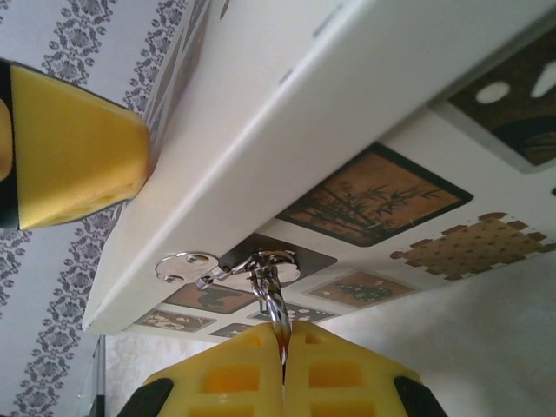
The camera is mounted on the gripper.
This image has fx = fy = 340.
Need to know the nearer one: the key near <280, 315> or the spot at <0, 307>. The key near <280, 315>
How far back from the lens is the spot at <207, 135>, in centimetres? About 6.2 cm
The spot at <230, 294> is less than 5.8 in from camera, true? Yep
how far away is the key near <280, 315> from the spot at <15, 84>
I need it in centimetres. About 11.9 cm
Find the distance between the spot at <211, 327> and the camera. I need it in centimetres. About 15.0 cm
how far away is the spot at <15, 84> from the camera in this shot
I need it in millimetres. About 117 mm
